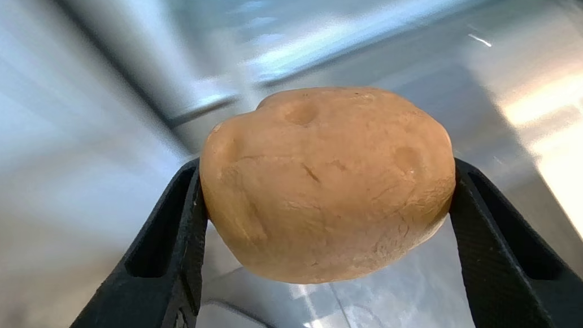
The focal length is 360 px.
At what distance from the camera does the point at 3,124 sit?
0.380m

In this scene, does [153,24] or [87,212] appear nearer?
[153,24]

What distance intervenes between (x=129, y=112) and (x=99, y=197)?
0.746ft

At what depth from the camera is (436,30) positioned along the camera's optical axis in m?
0.503

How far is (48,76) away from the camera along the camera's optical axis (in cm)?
35.0

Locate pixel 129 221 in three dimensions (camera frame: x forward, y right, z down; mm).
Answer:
(719, -319, 113)

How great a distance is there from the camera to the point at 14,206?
1.721 feet

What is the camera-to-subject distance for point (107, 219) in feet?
2.218

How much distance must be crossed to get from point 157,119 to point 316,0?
247 millimetres

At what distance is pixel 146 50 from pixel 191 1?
0.062 metres

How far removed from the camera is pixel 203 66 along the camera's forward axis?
41.4 centimetres

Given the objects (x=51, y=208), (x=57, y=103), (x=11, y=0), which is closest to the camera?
(x=11, y=0)

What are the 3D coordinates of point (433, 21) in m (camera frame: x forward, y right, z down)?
(0.508, 0.194, -0.195)

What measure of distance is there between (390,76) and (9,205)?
1.814ft

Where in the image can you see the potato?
(325,185)

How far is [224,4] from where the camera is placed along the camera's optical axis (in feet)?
1.195

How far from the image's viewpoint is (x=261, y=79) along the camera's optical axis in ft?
1.567

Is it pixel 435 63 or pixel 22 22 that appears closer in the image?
pixel 22 22
